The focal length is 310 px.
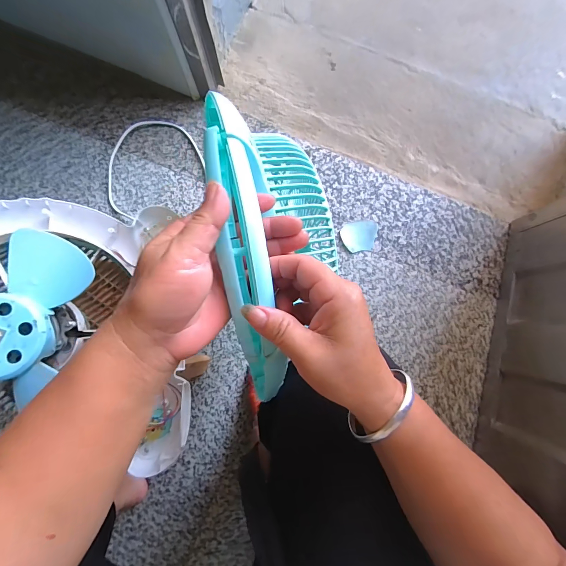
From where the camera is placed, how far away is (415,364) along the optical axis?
695 mm

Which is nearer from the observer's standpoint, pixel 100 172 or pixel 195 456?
pixel 195 456

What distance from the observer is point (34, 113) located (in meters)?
0.738

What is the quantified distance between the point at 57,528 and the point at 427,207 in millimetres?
800

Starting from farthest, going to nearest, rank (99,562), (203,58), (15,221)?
1. (203,58)
2. (15,221)
3. (99,562)

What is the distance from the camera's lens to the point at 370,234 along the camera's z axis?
72.7 centimetres

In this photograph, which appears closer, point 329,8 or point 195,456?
point 195,456

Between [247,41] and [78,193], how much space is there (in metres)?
0.561

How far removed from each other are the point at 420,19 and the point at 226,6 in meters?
0.498

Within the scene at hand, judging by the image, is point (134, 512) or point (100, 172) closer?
point (134, 512)

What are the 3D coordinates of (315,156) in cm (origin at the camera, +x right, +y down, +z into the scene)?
(7.9, -30.3, 74.6)

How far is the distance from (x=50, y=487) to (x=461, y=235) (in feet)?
2.685

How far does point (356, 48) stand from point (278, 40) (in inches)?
7.90

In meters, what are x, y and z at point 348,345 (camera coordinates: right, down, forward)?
(0.040, 0.039, 0.191)

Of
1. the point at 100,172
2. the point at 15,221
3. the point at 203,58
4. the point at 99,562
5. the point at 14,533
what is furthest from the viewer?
the point at 100,172

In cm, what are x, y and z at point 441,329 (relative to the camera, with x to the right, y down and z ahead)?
(36.2, 10.7, 71.2)

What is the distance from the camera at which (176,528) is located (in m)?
0.649

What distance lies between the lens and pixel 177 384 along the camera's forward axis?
0.422 meters

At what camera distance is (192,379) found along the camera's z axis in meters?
0.677

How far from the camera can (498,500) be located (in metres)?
0.213

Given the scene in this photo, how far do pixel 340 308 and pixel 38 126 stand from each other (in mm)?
908

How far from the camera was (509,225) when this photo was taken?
73.5 cm

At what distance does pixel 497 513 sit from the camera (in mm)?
206
